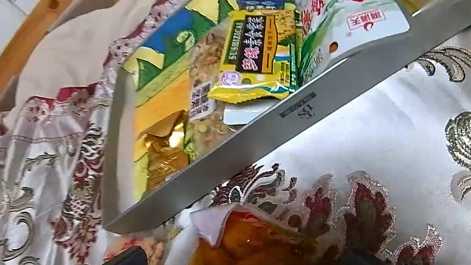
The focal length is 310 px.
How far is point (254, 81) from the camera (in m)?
0.182
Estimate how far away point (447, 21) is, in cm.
13.6
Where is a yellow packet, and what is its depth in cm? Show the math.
Position in the image: (257, 63)
Edges: (221, 56), (295, 56)
Apparent size = 295 − 221 = 74 px
Actual size ≈ 4.9 cm
Depth = focal length × actual size / apparent size = 310 × 4.9 / 74 = 20.5 cm
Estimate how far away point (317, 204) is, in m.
0.160
